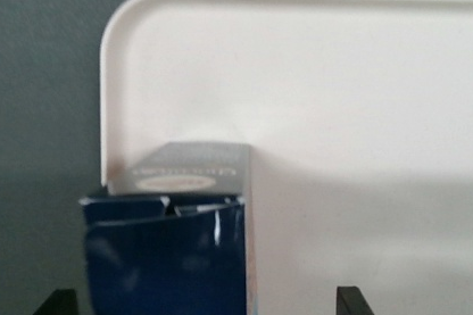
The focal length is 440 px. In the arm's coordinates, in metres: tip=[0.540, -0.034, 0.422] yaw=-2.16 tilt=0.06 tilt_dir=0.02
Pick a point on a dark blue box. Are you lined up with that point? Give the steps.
Dark blue box: pixel (171, 290)
Spot straight below the gripper: (203, 288)
Offset right in the image: about -0.003 m
Offset up in the image: about 0.021 m
Image right, in the arm's axes = (cos(yaw), sin(yaw)) = (cos(-2.16), sin(-2.16)) = (-0.556, -0.831)
Image up, in the arm's axes = (-sin(yaw), cos(yaw)) = (0.831, -0.556)
Move = offset right * image right + offset up * image up = -0.003 * (-0.556, -0.831) + 0.021 * (0.831, -0.556) = (0.019, -0.009) m
New position = tip + move = (0.540, -0.034) + (0.019, -0.009) = (0.559, -0.043) m
Length of the move = sqrt(0.019^2 + (-0.009)^2) = 0.021 m
Lined up (within 0.02 m)? 0.021 >= 0.02, so no
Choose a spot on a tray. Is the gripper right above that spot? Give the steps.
Tray: pixel (415, 119)
Spot straight below the gripper: (203, 288)
Offset right in the image: about 0.093 m
Offset up in the image: about 0.059 m
Image right, in the arm's axes = (cos(yaw), sin(yaw)) = (cos(-2.16), sin(-2.16)) = (-0.556, -0.831)
Image up, in the arm's axes = (-sin(yaw), cos(yaw)) = (0.831, -0.556)
Move = offset right * image right + offset up * image up = 0.093 * (-0.556, -0.831) + 0.059 * (0.831, -0.556) = (-0.003, -0.110) m
New position = tip + move = (0.540, -0.034) + (-0.003, -0.110) = (0.537, -0.144) m
Length of the move = sqrt((-0.003)^2 + (-0.110)^2) = 0.110 m
Lined up (within 0.02 m)? 0.110 >= 0.02, so no
